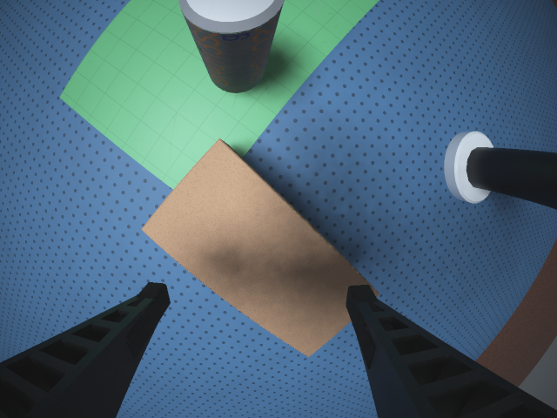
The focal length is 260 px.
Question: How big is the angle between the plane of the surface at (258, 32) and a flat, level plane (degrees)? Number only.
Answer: 90

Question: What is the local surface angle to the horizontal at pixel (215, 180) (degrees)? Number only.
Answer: 0

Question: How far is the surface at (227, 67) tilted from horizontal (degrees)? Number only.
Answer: 90

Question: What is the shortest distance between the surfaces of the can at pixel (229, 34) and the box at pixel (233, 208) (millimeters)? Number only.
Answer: 48

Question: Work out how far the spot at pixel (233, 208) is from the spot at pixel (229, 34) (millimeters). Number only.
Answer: 97

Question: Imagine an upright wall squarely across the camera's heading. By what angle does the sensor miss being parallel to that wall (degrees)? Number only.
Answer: 76

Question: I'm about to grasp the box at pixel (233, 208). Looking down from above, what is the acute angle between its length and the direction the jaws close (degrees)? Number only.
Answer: 45

